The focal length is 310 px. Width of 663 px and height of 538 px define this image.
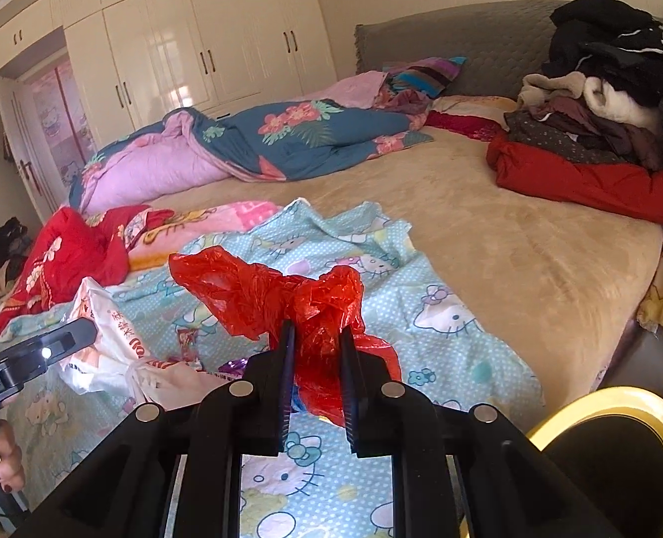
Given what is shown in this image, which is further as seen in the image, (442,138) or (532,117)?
(442,138)

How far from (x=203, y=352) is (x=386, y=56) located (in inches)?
79.24

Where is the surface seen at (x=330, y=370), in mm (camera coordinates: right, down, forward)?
(0, 40, 116)

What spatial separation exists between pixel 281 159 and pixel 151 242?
0.462 meters

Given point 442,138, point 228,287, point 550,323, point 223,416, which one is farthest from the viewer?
point 442,138

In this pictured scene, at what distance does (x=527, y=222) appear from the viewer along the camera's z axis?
1.576 ft

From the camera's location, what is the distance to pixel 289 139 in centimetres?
86.6

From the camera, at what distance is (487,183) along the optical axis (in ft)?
2.094

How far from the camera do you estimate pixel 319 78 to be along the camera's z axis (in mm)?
2578

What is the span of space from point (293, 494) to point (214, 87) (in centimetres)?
286.9

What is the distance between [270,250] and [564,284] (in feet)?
1.512

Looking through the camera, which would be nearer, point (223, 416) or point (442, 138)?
point (223, 416)

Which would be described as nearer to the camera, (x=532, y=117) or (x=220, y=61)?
(x=532, y=117)

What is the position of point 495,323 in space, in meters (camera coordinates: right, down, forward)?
(0.197, 0.067, 0.325)

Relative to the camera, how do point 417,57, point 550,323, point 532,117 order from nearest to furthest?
point 550,323 → point 532,117 → point 417,57

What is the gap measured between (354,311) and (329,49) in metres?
3.189

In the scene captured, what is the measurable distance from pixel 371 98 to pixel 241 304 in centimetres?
120.8

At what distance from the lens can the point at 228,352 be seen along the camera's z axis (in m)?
0.366

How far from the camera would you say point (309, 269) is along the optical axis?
457 mm

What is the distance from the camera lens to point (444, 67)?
1190mm

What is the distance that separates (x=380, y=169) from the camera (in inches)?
32.86

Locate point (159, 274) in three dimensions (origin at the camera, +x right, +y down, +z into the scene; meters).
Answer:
(-0.312, 0.013, 0.495)

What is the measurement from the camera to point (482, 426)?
0.212 ft
